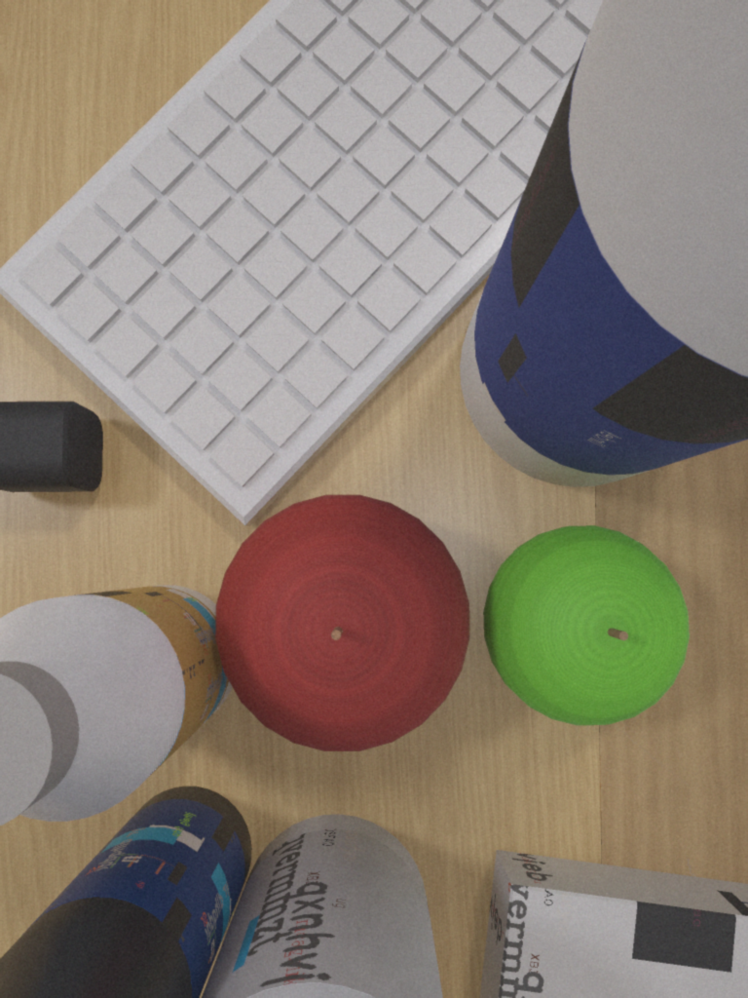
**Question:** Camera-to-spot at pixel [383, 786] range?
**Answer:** 26.6 cm

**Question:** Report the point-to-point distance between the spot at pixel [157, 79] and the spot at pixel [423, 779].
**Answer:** 28.5 cm

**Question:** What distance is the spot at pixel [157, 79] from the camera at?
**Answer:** 28.8 cm

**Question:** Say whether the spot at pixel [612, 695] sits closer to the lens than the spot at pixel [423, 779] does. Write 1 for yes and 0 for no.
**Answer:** 1

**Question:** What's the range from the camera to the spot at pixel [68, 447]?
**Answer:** 24.4 cm

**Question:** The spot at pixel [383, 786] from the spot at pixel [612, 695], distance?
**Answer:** 9.6 cm

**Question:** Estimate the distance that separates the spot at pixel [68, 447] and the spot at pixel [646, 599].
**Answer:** 18.8 cm

